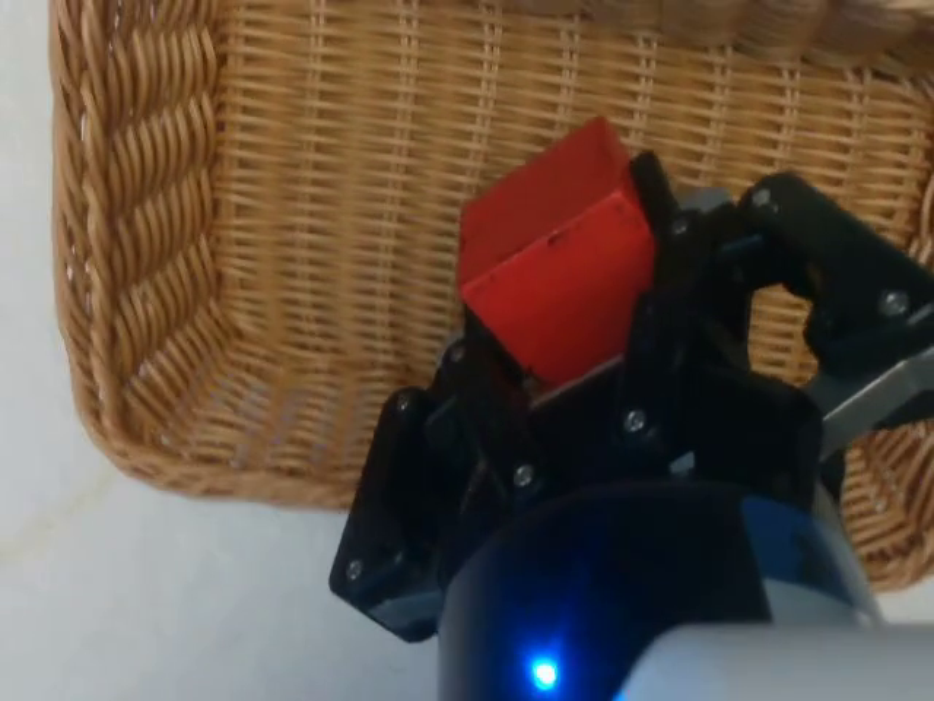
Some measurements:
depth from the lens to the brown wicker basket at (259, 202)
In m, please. 0.303
